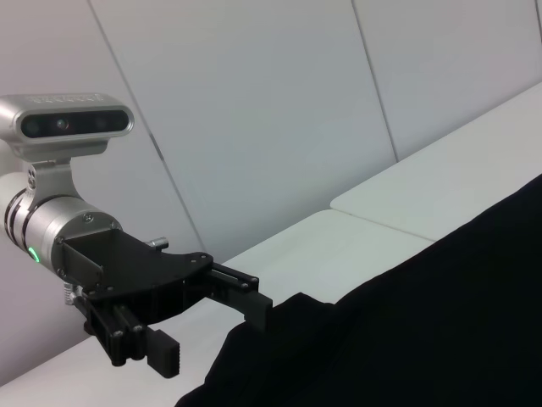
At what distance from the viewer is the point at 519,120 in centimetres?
91.4

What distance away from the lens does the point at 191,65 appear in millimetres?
789

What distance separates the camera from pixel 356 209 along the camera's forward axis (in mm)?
819

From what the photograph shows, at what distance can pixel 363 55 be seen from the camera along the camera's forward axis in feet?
2.927

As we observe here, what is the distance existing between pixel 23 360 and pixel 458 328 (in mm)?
640

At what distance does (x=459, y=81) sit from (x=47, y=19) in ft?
2.349

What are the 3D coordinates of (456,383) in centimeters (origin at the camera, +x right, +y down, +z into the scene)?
(14.8, 14.6, 42.6)

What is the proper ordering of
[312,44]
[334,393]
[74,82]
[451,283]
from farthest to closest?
[312,44] → [74,82] → [451,283] → [334,393]

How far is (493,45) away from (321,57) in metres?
0.372

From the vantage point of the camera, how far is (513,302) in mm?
487

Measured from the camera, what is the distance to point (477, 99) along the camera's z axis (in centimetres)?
101.1

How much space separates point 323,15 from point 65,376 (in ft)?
2.165

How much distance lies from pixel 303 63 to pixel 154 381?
1.782ft

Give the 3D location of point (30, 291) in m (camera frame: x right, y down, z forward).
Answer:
(-0.363, 0.127, 0.768)

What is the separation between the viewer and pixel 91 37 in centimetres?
72.9

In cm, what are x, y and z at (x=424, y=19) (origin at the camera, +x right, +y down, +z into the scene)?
(26.5, -33.0, 92.3)

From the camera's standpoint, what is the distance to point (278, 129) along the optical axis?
863mm

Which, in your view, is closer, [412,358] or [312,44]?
[412,358]

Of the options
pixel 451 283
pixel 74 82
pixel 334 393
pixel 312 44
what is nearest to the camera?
pixel 334 393

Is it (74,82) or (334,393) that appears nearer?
(334,393)

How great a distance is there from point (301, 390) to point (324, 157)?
502mm

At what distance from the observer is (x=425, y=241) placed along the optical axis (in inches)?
25.85

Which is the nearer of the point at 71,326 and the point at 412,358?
the point at 412,358
